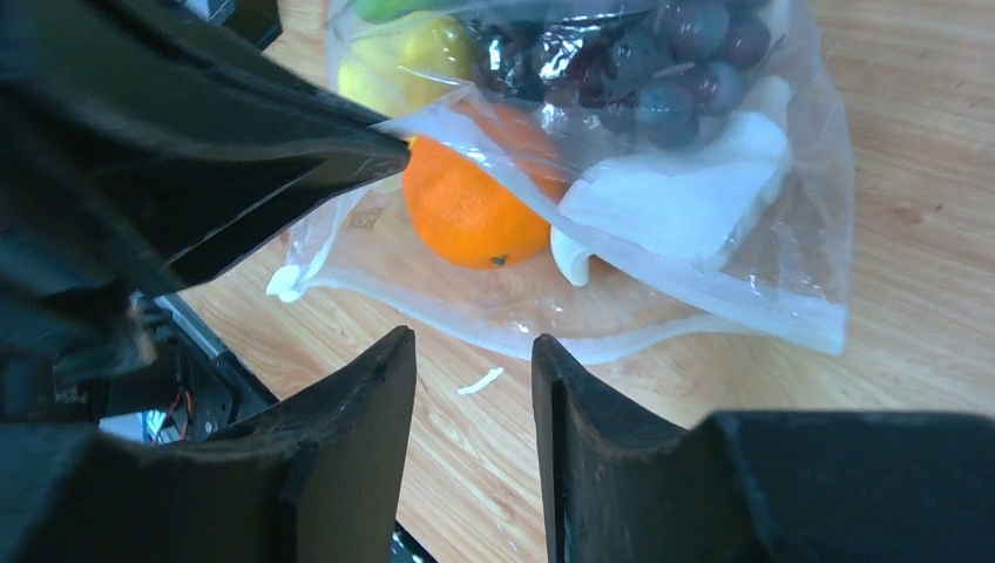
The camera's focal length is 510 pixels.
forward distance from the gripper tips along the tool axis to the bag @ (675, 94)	9 cm.
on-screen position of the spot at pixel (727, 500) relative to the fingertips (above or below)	Below.
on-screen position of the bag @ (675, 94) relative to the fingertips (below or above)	Above.
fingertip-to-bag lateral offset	Right by 7 cm.
